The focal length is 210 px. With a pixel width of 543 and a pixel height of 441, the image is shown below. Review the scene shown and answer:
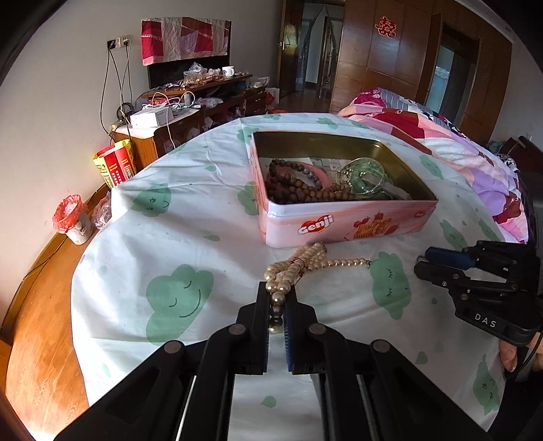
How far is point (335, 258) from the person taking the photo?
0.571 ft

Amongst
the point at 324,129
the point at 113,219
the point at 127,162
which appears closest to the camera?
the point at 113,219

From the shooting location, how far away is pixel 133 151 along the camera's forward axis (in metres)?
1.029

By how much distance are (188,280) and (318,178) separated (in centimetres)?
18.4

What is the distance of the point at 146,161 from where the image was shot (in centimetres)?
105.9

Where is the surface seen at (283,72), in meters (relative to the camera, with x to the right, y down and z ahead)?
(0.185, -2.351, 2.721)

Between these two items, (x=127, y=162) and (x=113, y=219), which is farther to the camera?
(x=127, y=162)

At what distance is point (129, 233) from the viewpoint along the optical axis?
0.154 meters

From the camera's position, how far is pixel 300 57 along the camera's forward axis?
3.197 meters

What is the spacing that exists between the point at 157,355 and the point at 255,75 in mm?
2826

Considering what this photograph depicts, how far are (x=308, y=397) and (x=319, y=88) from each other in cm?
487.2

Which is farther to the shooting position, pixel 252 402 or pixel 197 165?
pixel 197 165

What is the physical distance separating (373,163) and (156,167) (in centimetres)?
28.5

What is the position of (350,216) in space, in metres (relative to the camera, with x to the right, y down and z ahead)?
(0.066, -0.004, 0.166)

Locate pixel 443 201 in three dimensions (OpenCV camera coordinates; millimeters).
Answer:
(276, -35, 252)

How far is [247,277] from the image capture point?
0.146m

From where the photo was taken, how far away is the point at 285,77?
111.99 inches

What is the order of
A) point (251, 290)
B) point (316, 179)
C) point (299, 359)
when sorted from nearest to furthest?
point (299, 359) → point (251, 290) → point (316, 179)

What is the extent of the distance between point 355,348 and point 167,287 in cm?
12.4

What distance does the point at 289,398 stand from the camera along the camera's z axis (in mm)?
86

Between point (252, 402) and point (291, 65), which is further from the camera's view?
point (291, 65)

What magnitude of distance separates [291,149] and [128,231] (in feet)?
0.732

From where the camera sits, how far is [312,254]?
0.158 metres
